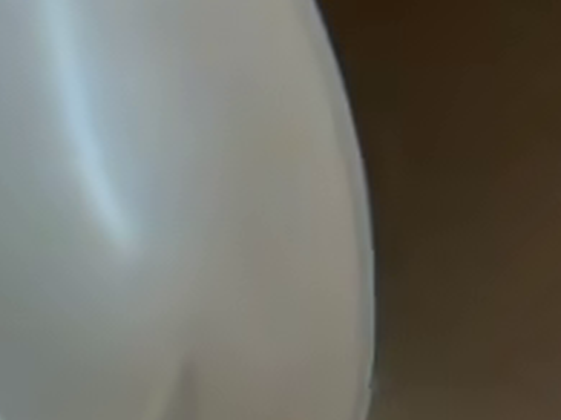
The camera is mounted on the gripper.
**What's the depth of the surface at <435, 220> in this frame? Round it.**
13cm

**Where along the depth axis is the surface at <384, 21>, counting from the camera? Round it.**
12cm

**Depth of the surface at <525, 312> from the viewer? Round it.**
14cm

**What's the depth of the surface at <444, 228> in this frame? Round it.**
13cm

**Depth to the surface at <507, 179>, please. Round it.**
13cm

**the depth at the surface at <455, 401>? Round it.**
14cm

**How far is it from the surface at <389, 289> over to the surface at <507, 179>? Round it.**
2cm

